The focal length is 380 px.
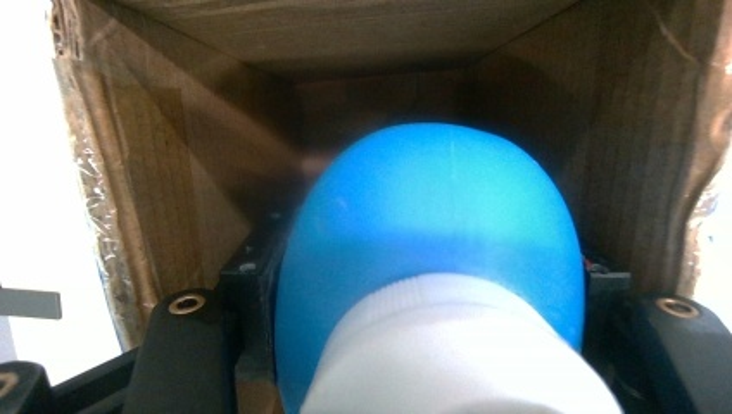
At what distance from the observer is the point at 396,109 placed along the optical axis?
0.21 meters

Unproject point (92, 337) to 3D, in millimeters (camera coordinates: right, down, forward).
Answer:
(-200, 94, 271)

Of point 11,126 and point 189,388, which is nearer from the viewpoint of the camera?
point 189,388

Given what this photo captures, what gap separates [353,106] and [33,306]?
0.27 meters

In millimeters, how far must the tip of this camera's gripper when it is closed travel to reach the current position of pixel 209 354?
68

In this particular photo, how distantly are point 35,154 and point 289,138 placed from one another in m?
0.18

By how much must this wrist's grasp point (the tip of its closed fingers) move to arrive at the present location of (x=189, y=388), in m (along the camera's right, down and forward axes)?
(-0.034, 0.017, -0.063)

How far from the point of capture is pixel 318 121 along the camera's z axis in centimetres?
21.2

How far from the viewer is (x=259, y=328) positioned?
0.07m

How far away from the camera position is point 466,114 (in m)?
0.20

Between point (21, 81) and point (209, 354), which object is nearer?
point (209, 354)

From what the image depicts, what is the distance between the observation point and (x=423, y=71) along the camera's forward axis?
7.84 inches

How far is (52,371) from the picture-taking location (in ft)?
0.91

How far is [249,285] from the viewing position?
2.71 inches

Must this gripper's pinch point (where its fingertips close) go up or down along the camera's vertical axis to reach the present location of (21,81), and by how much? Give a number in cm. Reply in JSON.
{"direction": "up", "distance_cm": 8.6}

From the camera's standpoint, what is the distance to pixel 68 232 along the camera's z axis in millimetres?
252

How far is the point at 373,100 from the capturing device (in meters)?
0.21

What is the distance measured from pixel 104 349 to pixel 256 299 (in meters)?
0.28

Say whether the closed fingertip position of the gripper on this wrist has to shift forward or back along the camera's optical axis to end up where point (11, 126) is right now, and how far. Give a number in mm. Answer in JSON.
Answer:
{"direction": "forward", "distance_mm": 124}

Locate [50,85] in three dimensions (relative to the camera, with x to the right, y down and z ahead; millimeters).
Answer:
(-196, -76, 230)

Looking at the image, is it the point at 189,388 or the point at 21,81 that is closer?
the point at 189,388

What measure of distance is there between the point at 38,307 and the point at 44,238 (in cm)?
5.4

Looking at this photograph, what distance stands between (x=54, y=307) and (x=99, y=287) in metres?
0.04

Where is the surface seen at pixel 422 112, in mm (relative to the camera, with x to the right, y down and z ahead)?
(31, -53, 210)

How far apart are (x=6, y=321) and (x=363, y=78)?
30.7cm
